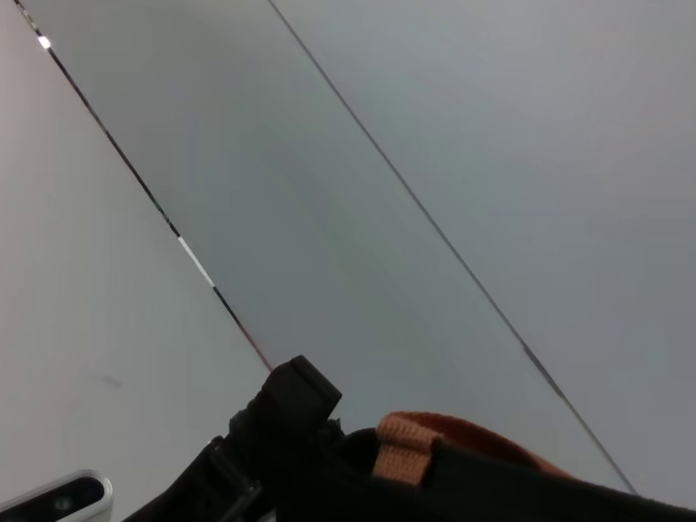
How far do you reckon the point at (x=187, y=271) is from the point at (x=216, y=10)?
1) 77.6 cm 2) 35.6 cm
2)
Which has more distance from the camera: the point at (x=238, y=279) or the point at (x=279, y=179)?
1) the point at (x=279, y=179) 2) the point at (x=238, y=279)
2)
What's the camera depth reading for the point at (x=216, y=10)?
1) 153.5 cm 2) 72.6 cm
2)
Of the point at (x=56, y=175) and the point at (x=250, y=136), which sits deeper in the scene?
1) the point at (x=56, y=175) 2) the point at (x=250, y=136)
1)
